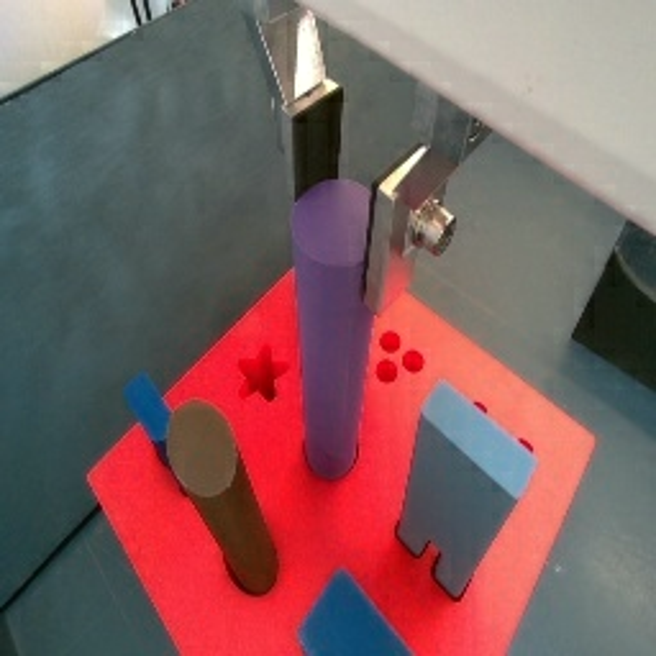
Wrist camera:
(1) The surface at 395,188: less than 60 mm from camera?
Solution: no
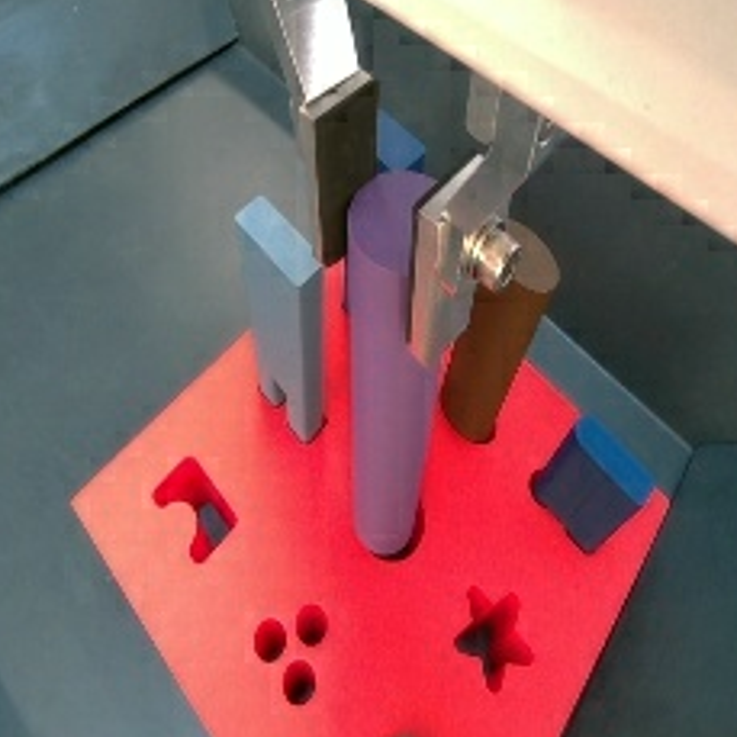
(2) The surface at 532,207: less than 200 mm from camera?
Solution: no
